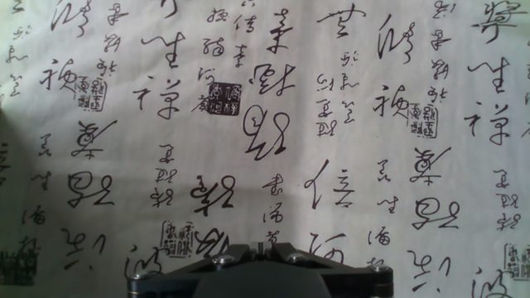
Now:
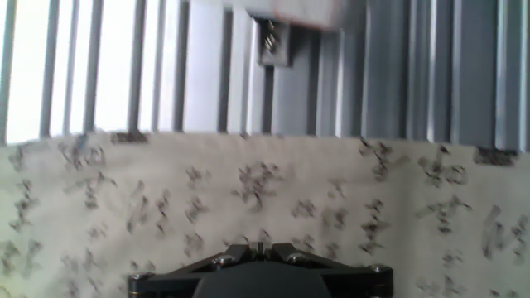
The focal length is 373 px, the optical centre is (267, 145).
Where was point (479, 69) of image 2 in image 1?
out of view
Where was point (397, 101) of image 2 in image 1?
out of view
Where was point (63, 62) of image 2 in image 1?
out of view
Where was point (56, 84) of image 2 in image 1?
out of view
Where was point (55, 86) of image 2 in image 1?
out of view
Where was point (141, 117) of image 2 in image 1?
out of view
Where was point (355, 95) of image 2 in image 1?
out of view
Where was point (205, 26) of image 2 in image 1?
out of view
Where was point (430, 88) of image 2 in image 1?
out of view
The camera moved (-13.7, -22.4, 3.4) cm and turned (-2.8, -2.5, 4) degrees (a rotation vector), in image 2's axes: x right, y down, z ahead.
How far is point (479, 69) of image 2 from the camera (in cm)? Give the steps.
Same point in image 1: out of view, so can't triangulate
Depth by eye ≈ 32.4 cm
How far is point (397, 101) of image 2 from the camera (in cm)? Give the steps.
Same point in image 1: out of view, so can't triangulate
Depth by eye ≈ 32.5 cm
